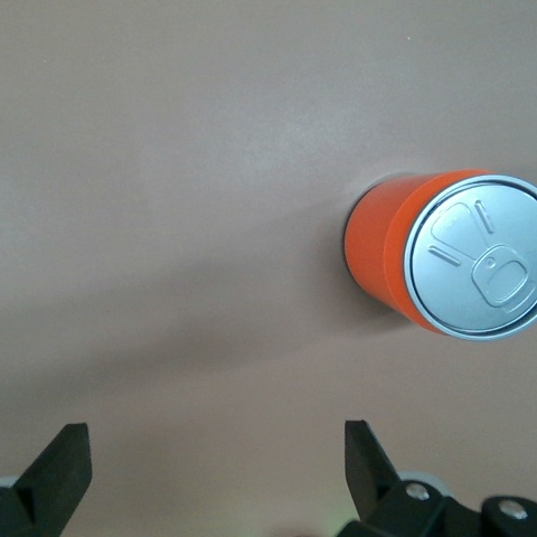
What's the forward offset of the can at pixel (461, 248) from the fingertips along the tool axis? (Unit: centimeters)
About 26.7 centimeters.
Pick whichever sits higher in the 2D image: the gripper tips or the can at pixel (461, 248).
In the 2D image, the can at pixel (461, 248) appears higher than the gripper tips.
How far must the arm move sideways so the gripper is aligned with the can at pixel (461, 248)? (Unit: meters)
Roughly 0.225 meters right for the can at pixel (461, 248).
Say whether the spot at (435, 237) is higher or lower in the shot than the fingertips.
In the shot, the spot at (435, 237) appears higher than the fingertips.
